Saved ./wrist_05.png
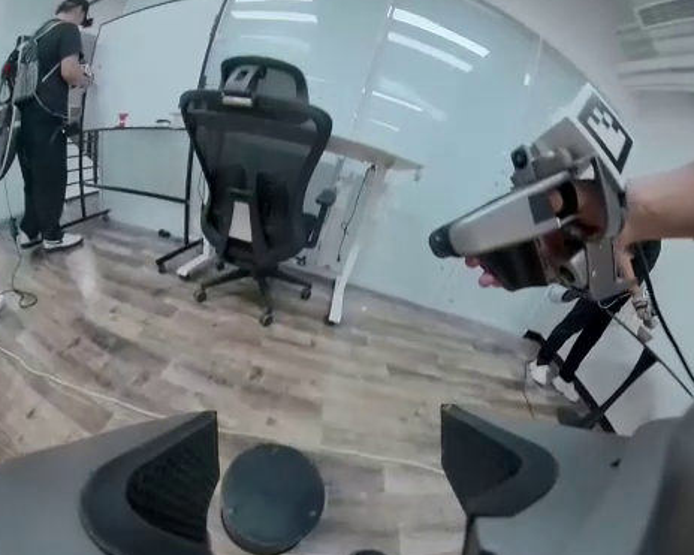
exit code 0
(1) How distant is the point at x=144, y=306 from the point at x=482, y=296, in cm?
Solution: 234.9
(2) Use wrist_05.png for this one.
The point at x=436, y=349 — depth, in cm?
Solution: 128.1
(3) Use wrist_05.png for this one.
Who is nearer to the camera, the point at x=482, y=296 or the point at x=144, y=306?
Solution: point at x=144, y=306
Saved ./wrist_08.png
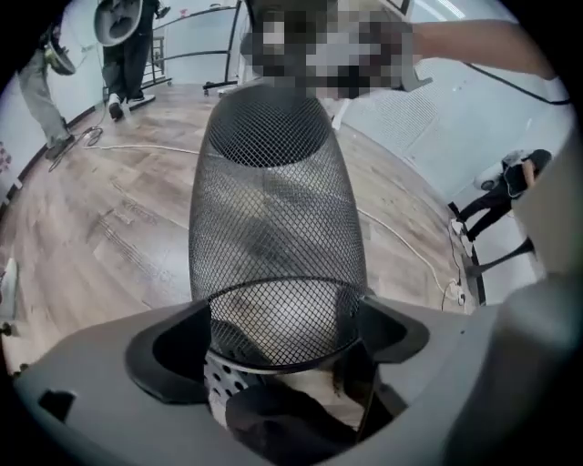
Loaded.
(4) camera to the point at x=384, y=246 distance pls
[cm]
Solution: 45.0
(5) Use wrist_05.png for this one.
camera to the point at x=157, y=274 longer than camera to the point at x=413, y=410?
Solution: Yes.
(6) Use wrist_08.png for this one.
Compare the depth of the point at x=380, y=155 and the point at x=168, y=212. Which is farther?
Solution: point at x=380, y=155
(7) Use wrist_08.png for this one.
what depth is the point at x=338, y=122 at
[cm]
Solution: 84.9
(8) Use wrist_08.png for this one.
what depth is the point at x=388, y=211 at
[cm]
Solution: 56.1
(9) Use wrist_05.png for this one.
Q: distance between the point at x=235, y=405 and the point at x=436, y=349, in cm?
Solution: 112.1
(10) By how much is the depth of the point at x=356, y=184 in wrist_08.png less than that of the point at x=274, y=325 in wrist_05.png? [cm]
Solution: 50.0
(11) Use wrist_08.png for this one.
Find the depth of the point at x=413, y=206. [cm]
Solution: 69.7
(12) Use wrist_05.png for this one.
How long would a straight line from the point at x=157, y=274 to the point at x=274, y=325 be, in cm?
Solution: 85.8
